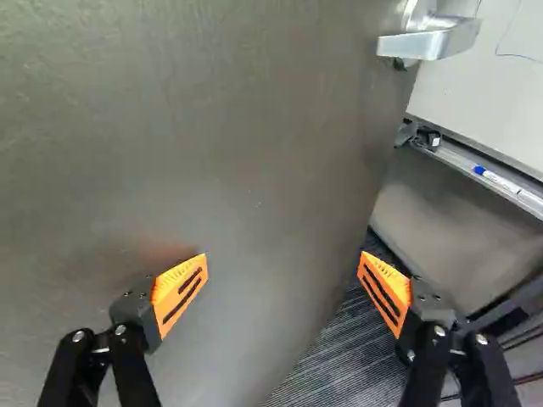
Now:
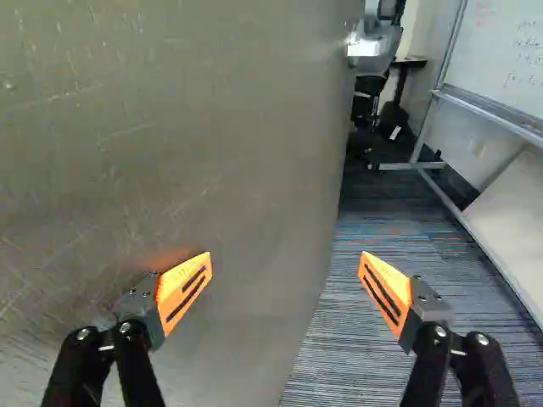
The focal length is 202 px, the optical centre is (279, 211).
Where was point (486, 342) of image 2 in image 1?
on the gripper
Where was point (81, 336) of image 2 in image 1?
on the gripper
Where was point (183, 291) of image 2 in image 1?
on the gripper
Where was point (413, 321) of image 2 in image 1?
on the gripper
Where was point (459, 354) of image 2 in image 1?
on the gripper
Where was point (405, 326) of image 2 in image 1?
on the gripper
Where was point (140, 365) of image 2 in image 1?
on the gripper
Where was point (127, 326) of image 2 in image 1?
on the gripper
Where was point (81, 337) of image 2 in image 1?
on the gripper
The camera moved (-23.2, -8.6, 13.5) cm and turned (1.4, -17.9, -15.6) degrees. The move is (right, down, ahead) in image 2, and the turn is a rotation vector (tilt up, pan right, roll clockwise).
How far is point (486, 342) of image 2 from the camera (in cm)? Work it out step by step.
In image 1: it moves with the camera, so can't triangulate
Estimated depth ≈ 9.4 cm
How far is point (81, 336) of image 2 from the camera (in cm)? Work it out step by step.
In image 1: it moves with the camera, so can't triangulate
Estimated depth ≈ 9.8 cm
